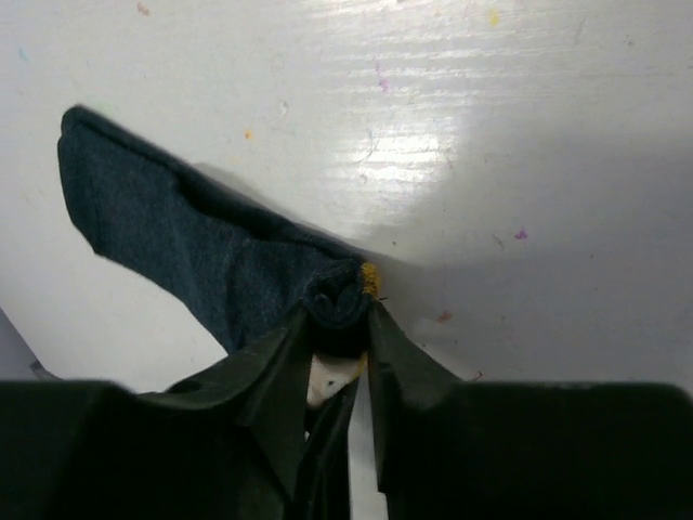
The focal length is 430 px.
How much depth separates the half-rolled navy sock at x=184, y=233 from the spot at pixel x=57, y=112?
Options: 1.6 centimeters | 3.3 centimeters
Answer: 3.3 centimeters
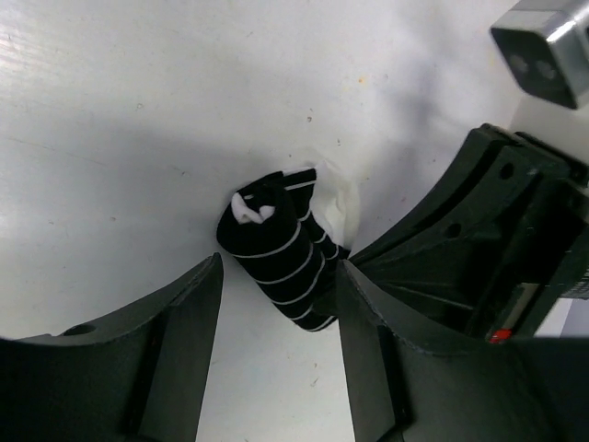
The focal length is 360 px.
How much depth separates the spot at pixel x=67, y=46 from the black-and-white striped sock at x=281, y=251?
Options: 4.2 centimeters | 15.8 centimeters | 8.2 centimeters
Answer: 4.2 centimeters
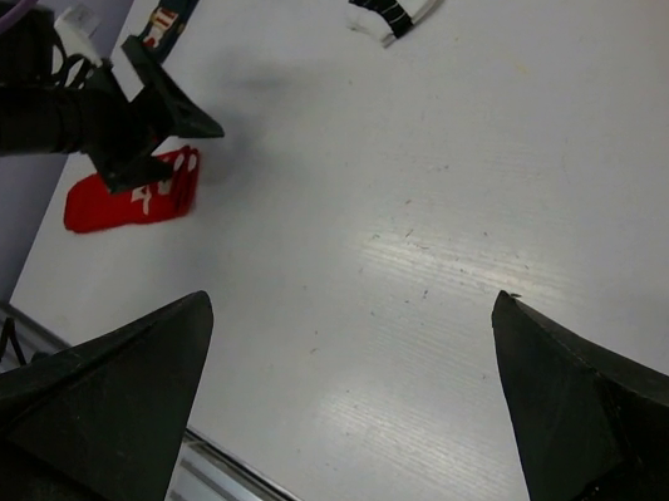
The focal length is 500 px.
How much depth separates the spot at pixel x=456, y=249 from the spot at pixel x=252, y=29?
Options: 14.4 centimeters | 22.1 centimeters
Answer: 22.1 centimeters
